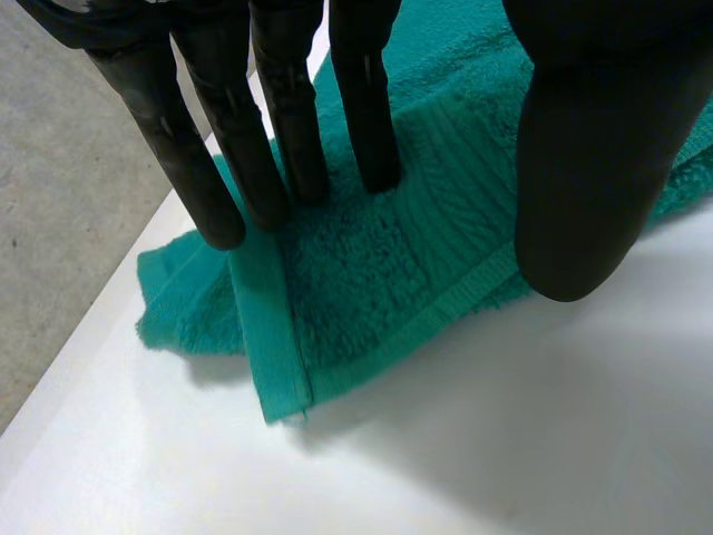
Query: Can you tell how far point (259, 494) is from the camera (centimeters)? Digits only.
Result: 14.9
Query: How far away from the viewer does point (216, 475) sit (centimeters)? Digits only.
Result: 16.9
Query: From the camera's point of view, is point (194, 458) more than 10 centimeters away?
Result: Yep.
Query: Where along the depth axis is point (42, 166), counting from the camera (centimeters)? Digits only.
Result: 48.7
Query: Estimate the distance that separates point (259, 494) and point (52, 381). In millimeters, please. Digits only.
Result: 407
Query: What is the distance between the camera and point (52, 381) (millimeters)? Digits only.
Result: 444
